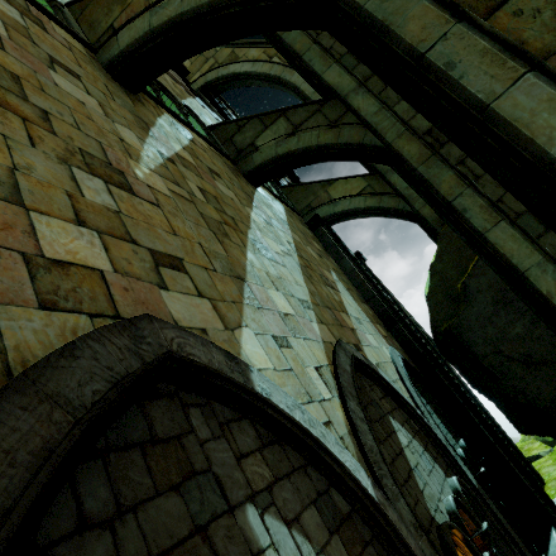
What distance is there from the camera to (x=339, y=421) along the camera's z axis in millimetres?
4180

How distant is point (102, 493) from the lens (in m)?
1.73

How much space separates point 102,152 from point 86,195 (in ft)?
3.43

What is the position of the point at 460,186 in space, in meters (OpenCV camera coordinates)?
(3.44, -1.74, 7.53)

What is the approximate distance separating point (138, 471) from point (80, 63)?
18.1 feet

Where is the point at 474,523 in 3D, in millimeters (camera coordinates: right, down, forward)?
(2617, 3257, 5517)

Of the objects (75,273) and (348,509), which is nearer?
(75,273)

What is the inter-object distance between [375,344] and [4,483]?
26.5 feet

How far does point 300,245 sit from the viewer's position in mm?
9651

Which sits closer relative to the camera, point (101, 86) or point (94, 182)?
point (94, 182)

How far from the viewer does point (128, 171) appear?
4.17 meters

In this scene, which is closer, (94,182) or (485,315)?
(94,182)

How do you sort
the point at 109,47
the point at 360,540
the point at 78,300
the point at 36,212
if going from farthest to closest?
1. the point at 109,47
2. the point at 360,540
3. the point at 36,212
4. the point at 78,300

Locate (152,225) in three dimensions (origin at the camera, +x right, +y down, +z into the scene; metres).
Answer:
(-1.17, -0.50, 3.75)

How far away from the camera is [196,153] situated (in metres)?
7.40

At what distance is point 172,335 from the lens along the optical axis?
2.68 meters

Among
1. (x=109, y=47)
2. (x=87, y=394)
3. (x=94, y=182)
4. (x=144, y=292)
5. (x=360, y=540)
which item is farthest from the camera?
(x=109, y=47)

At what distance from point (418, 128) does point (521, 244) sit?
120 inches

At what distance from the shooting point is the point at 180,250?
3.86m

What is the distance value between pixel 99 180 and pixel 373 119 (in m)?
6.70

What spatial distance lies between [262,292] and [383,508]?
256 cm

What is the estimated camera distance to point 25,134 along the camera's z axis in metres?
3.03

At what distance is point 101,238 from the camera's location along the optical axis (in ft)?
9.56
